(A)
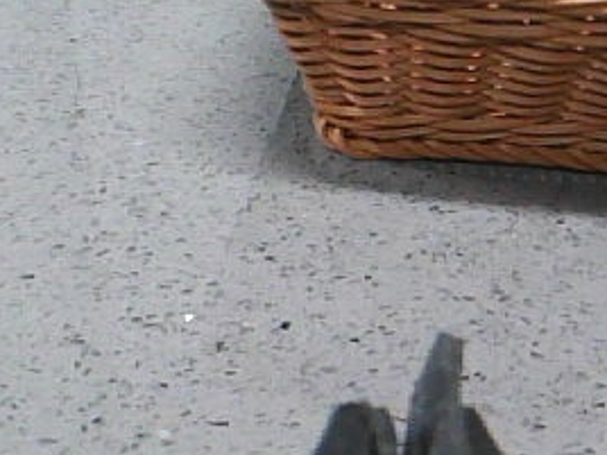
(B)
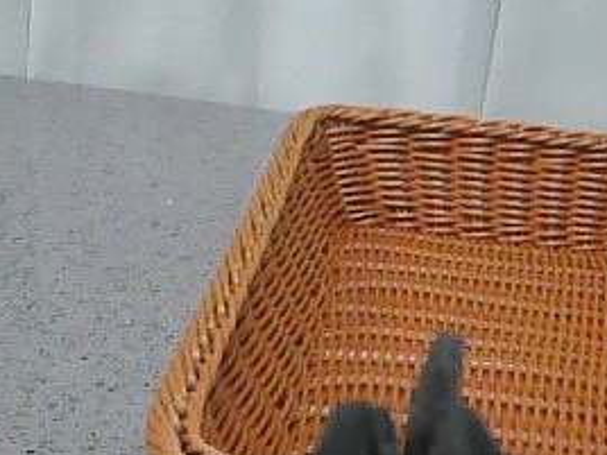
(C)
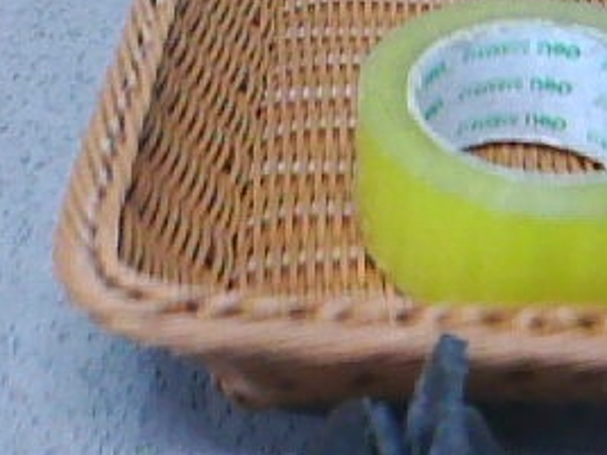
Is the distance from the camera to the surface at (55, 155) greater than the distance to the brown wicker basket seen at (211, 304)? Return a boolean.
true

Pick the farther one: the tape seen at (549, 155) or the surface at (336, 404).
the tape seen at (549, 155)

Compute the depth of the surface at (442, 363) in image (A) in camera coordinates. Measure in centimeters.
about 12.1 cm

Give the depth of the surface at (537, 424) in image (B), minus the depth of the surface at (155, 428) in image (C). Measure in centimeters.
11.8 cm

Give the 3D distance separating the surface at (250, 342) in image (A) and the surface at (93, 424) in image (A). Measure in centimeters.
about 3.9 cm

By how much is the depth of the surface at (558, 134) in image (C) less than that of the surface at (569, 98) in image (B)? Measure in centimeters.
38.3 cm

